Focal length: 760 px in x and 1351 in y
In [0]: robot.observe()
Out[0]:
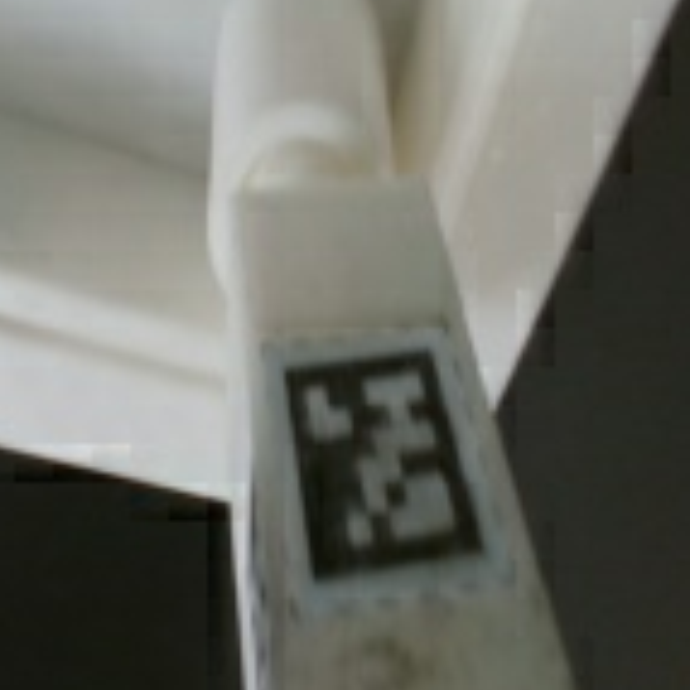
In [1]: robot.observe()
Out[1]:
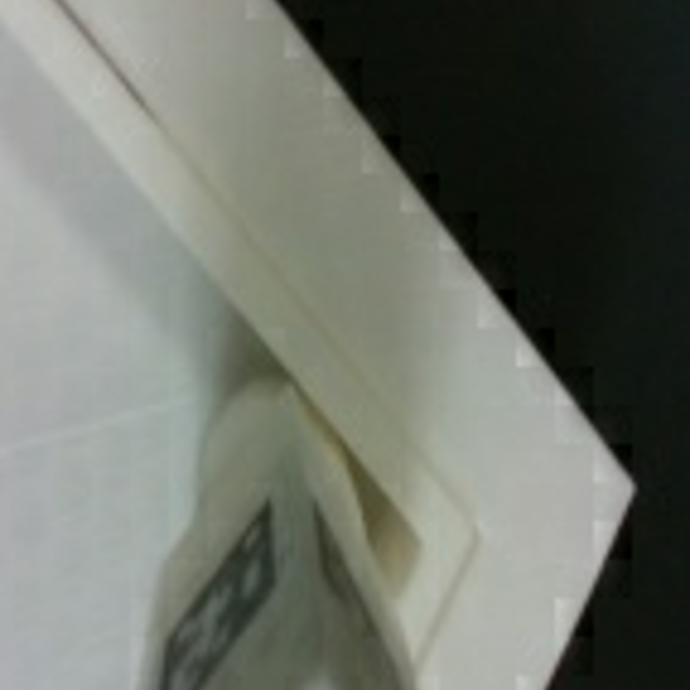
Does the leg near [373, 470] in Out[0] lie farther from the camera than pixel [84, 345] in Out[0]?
no
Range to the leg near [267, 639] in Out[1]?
Maybe 8.3 cm.
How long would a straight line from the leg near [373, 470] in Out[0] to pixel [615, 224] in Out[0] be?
It comes to 10.6 cm.
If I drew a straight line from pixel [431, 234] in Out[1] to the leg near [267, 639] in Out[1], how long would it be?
Close to 5.9 cm.
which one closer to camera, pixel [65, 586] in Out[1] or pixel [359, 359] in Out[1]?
Pixel [359, 359] in Out[1] sits closer.
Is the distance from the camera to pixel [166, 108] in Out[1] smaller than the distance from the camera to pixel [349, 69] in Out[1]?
yes
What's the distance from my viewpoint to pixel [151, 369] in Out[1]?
15.2 cm or so.
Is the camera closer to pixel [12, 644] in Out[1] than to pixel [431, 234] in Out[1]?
no
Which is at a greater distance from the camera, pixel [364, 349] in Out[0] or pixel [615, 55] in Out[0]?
Pixel [615, 55] in Out[0], by depth.
